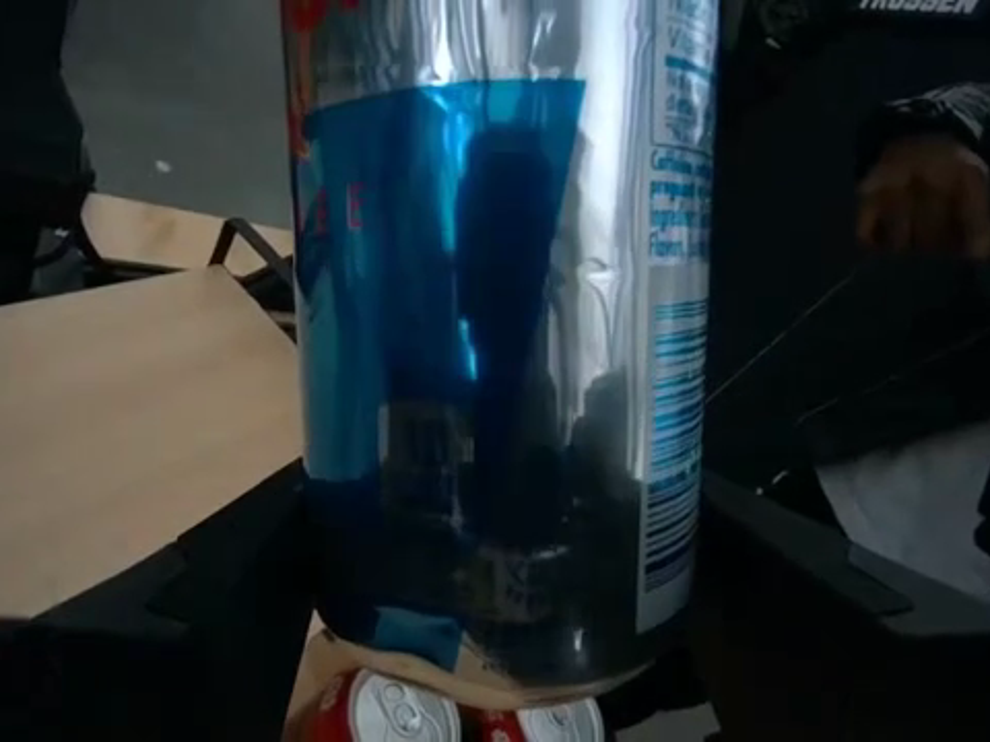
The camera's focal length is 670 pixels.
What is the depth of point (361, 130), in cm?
7.1
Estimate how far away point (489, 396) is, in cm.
7.2
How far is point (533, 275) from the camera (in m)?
0.070
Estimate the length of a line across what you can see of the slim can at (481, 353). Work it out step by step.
True size ~ 4.8 cm
Edges: (302, 353), (704, 353)
Apparent size = 704 - 302 = 402 px
